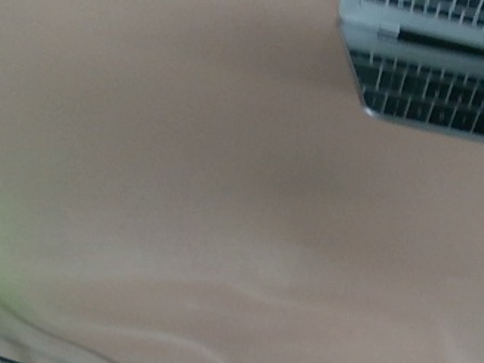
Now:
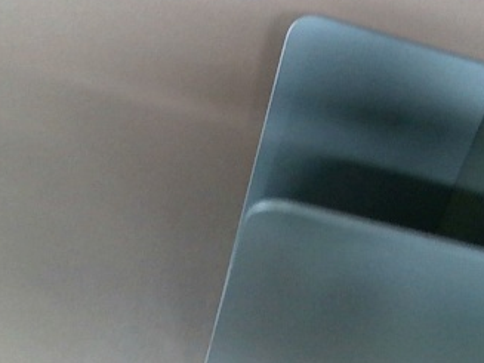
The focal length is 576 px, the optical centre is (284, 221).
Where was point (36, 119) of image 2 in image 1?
out of view
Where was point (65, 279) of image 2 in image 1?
out of view
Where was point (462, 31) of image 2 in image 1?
out of view
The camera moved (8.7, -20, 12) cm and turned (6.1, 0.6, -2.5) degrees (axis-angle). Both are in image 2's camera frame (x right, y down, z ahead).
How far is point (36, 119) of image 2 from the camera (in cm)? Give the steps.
Match in image 1: out of view, so can't triangulate
Estimated depth ≈ 24.6 cm
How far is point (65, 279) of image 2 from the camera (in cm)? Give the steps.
Match in image 1: out of view, so can't triangulate
Estimated depth ≈ 28.5 cm
